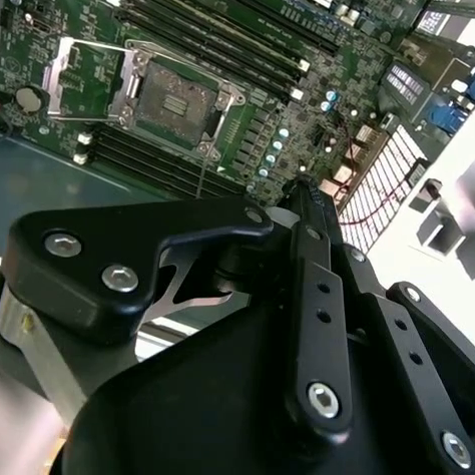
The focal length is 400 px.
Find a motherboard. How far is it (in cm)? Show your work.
Pixel: (182, 94)
Edges: (4, 99), (377, 99)
Span in pixels = 377 - 4 = 373 px
Physical span ≈ 31.6 cm
Distance from the camera = focal length × physical span / span in pixels = 400 × 31.6 / 373 = 33.9 cm
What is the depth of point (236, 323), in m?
0.084
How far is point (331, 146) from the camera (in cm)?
34.5
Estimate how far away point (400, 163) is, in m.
0.266
